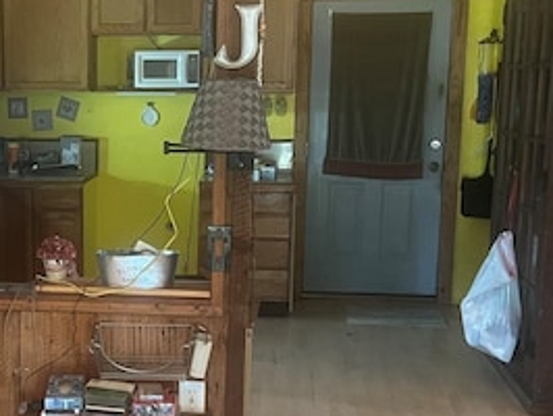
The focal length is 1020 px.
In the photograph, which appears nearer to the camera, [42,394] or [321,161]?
[42,394]

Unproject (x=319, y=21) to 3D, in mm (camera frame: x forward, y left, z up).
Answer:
(6557, -251, 1157)

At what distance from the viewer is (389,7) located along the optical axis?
6527 millimetres

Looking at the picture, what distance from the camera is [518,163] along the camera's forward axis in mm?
5095

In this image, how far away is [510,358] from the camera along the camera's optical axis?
497cm

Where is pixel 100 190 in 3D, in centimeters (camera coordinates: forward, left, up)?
(663, 115, 12)

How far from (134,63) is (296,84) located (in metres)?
1.02

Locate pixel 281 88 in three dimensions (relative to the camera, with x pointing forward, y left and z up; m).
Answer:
(6.36, -0.02, 0.73)

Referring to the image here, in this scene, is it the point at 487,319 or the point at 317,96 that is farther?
the point at 317,96

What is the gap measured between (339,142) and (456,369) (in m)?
1.92

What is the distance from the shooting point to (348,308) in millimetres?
6536

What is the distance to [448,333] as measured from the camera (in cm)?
601

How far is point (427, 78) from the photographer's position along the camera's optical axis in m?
6.59

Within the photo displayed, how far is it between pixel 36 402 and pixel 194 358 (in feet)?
1.58

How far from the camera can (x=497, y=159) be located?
18.2ft

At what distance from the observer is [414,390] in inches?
194

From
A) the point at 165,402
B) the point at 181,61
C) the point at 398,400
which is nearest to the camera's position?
the point at 165,402

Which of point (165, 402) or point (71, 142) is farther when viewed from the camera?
point (71, 142)

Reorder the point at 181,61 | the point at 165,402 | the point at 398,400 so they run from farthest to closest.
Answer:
the point at 181,61, the point at 398,400, the point at 165,402

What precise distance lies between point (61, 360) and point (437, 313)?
3.94 m

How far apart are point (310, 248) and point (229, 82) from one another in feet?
13.3

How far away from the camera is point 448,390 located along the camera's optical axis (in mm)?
4955

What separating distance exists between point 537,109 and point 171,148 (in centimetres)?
241
